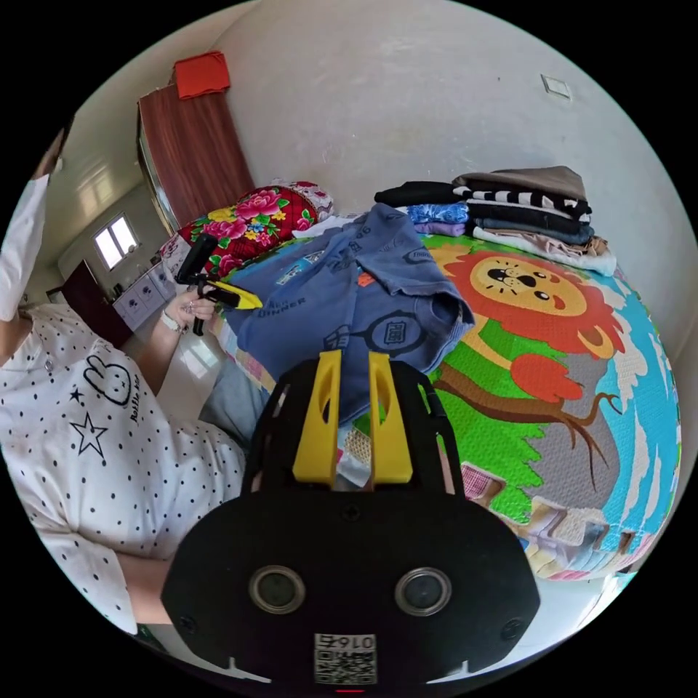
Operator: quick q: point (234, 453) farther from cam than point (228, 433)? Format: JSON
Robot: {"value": false}
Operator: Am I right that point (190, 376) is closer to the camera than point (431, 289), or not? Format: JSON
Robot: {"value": false}
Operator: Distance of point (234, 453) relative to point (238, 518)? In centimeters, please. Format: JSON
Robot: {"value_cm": 38.5}
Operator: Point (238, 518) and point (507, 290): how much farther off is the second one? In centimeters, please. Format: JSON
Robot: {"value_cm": 24.8}
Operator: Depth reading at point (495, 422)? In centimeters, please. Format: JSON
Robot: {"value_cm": 16.2}
